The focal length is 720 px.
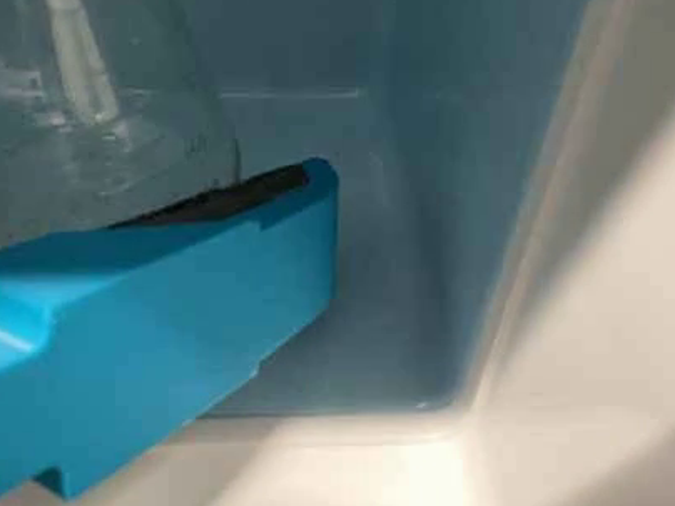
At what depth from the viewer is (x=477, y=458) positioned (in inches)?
5.91

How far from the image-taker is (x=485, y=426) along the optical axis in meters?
0.15

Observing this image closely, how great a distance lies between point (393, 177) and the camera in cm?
19.8

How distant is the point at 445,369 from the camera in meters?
0.16

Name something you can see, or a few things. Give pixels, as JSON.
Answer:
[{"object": "clear glass flask", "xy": [45, 96]}]

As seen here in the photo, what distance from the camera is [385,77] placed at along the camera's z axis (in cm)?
21.2

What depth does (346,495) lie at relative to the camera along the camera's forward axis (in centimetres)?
14.3

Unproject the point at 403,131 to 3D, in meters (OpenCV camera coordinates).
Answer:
(0.018, -0.033, 0.197)

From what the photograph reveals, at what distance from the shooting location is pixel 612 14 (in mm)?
107

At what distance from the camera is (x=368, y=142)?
0.681 ft
